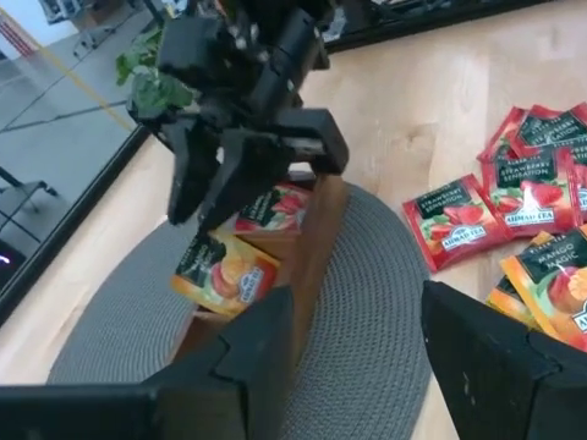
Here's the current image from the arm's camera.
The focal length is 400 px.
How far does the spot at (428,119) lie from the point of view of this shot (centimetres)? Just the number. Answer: 41
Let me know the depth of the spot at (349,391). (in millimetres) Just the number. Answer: 261
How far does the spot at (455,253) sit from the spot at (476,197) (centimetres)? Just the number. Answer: 6
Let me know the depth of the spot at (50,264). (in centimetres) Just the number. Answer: 54
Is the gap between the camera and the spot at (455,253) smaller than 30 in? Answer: yes
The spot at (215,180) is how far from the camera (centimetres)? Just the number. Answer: 28
